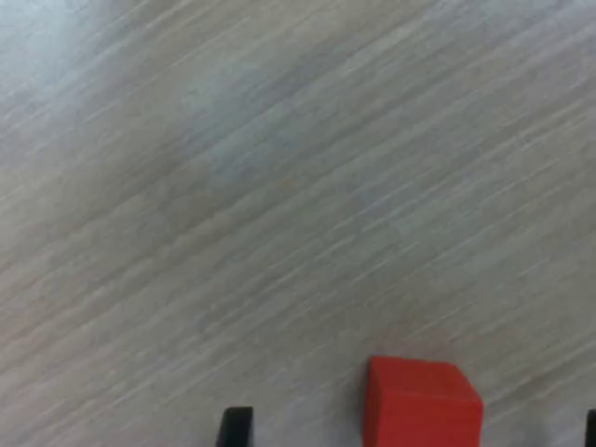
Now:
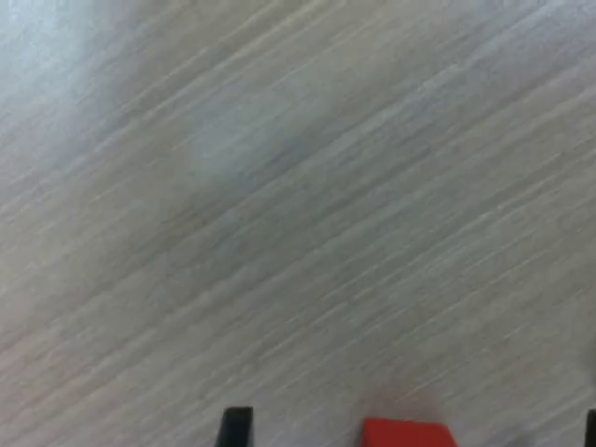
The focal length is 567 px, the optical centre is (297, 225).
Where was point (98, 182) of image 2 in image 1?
[93, 100]
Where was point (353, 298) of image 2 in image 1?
[362, 230]
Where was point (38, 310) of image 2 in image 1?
[28, 236]
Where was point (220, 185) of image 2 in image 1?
[223, 106]
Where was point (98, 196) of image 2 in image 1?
[93, 115]
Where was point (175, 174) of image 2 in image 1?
[176, 92]
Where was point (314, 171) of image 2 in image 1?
[324, 93]
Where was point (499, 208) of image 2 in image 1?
[520, 135]
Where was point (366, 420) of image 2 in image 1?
[372, 358]
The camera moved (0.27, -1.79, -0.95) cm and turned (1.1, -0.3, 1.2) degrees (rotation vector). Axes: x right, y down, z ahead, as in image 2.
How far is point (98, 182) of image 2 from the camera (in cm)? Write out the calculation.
Match in image 1: (93, 100)
Lens distortion: small
Without the rotation = (93, 100) rotated by (-1.1, 0.3, -1.2) degrees = (95, 116)
Disparity in y = 116 − 182 = -66 px
Pixels from centre = 116 − 225 = -109 px
Depth = (focal length × move down − pixels from centre × move ahead) ÷ disparity = (567 × (-1.79) − (-109) × (-0.95)) ÷ (-66) = (-1014.93 − 103.55) ÷ (-66) = -1118.48 ÷ (-66) = 16.9 cm
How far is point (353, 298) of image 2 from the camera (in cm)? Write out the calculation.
Match in image 1: (362, 230)
Lens distortion: small
Without the rotation = (362, 230) rotated by (-1.1, 0.3, -1.2) degrees = (365, 240)
Disparity in y = 240 − 298 = -58 px
Pixels from centre = 240 − 225 = 15 px
Depth = (focal length × move down − pixels from centre × move ahead) ÷ disparity = (567 × (-1.79) − 15 × (-0.95)) ÷ (-58) = (-1014.93 − (-14.25)) ÷ (-58) = -1000.68 ÷ (-58) = 17.3 cm
